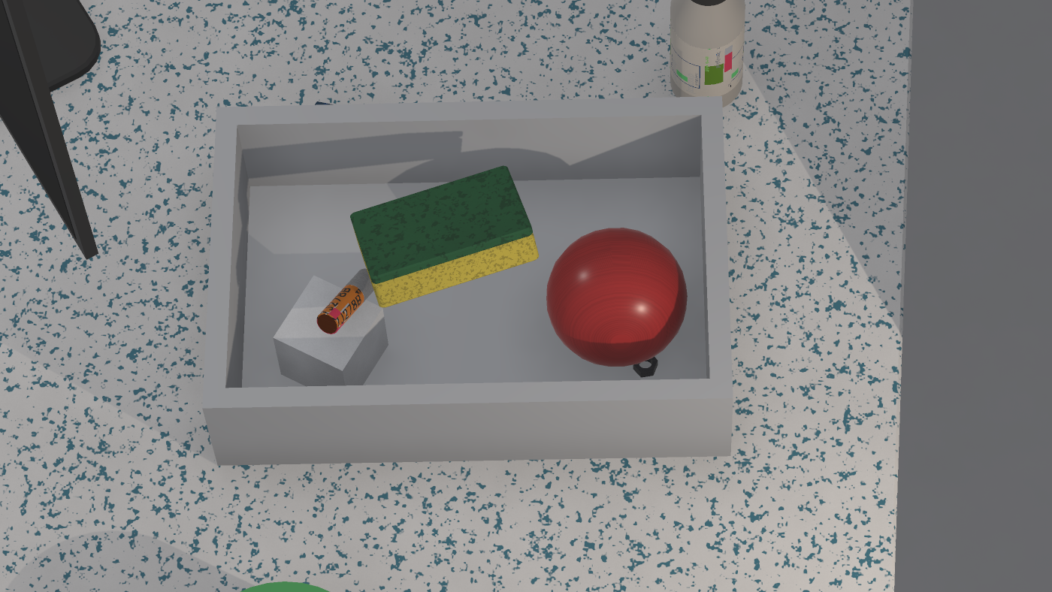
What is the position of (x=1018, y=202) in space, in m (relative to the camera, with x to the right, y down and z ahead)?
(0.425, -0.081, 2.913)

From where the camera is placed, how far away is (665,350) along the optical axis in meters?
2.000

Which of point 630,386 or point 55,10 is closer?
point 630,386

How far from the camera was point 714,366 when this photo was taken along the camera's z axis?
191.3 centimetres

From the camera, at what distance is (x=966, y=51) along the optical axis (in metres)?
2.988

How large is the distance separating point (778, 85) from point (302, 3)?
30.5cm

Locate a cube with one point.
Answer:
(325,351)

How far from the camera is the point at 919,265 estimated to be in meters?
2.887

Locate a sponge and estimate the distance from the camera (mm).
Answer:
(444, 236), 1943 mm

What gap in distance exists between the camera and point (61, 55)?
2.106 m

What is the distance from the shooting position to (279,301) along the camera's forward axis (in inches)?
79.72

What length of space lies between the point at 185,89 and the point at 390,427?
297mm

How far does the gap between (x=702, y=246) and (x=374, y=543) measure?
0.876ft

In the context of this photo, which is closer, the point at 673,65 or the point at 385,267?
the point at 385,267

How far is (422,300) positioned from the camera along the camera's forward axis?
2022 mm

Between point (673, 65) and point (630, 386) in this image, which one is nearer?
point (630, 386)

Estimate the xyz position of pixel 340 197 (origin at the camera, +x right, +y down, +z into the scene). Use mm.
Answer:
(-113, -60, 2058)

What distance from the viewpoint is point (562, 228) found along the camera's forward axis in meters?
2.042
